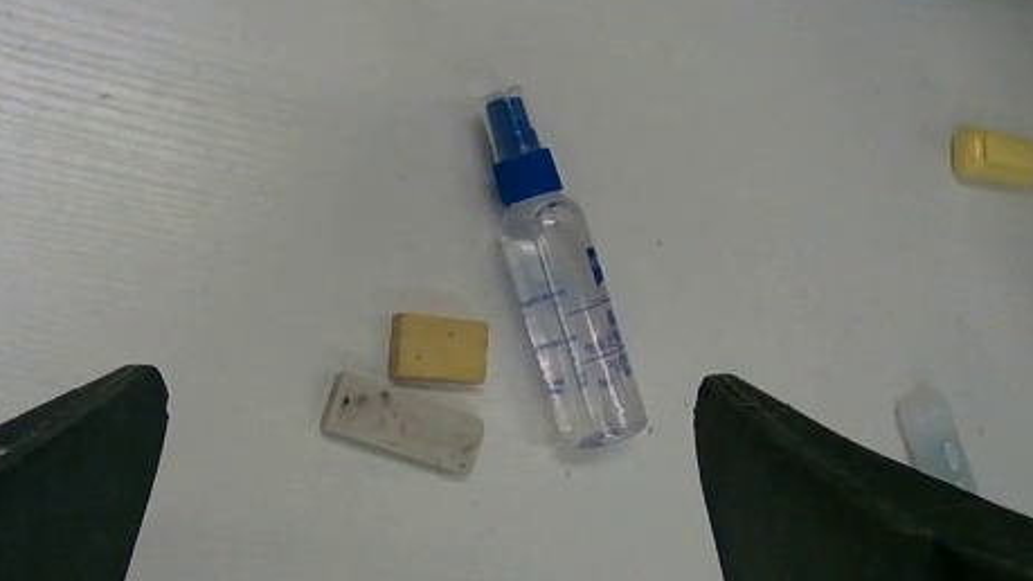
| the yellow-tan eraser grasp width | 0.8 inches. |
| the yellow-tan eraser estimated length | 1.4 inches. |
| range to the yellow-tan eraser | 11.9 inches. |
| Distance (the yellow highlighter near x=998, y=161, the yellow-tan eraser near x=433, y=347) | 11.6 inches. |
